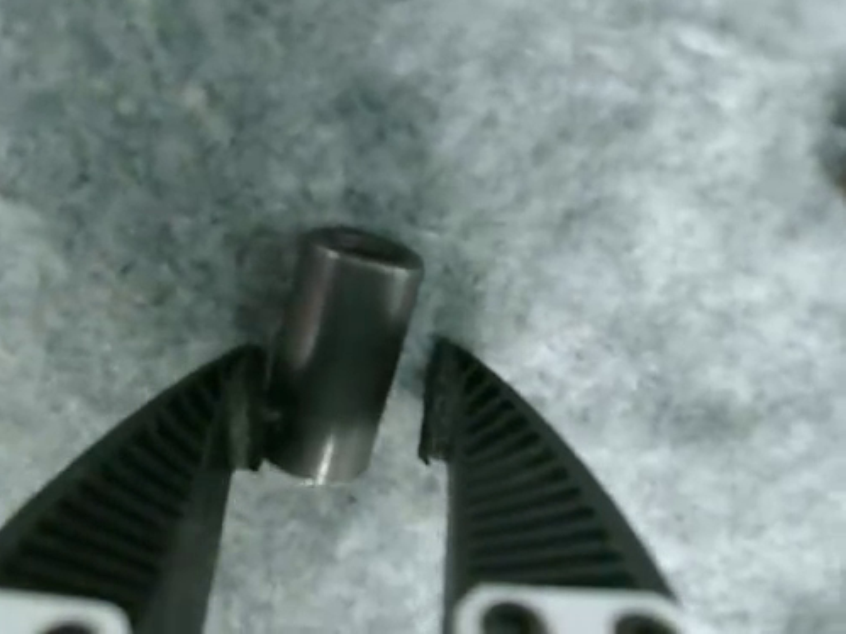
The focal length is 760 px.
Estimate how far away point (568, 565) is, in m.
0.08
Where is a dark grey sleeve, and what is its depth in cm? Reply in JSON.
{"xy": [343, 329], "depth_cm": 10.3}
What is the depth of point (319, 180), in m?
0.11
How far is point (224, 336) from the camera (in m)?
0.12
